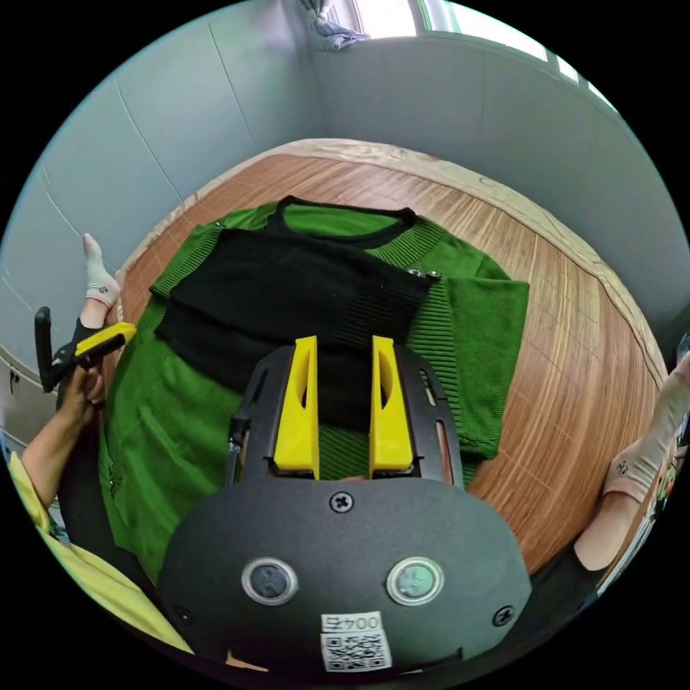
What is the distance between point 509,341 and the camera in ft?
0.546

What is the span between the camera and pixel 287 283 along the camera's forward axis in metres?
0.232

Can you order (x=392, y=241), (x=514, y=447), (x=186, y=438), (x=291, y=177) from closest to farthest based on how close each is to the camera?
(x=514, y=447)
(x=186, y=438)
(x=392, y=241)
(x=291, y=177)

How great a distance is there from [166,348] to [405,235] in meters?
0.394

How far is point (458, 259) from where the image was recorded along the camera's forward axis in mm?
217

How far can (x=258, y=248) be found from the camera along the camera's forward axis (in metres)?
0.271

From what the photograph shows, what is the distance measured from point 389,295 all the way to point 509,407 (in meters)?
0.174

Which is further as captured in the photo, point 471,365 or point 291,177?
point 291,177

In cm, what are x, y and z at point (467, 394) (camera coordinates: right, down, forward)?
(11.0, 4.0, 16.1)

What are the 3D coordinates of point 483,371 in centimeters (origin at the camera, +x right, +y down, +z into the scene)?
(13.0, 2.1, 16.5)

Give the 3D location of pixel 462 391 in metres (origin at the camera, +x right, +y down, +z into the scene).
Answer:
(0.106, 0.038, 0.164)

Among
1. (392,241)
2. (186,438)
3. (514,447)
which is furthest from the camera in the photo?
(392,241)

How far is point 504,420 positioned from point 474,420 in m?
0.048

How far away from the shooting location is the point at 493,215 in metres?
0.258

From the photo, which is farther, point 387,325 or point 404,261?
point 404,261

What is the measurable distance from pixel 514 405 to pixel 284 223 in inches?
16.36

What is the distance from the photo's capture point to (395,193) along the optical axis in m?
0.302

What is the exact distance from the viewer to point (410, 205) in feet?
0.929

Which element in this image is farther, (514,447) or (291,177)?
(291,177)

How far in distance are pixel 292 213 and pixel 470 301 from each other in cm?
33.0

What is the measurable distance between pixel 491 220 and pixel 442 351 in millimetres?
294

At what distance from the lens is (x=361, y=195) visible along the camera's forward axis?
1.019ft

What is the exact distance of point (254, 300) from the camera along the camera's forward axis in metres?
0.231
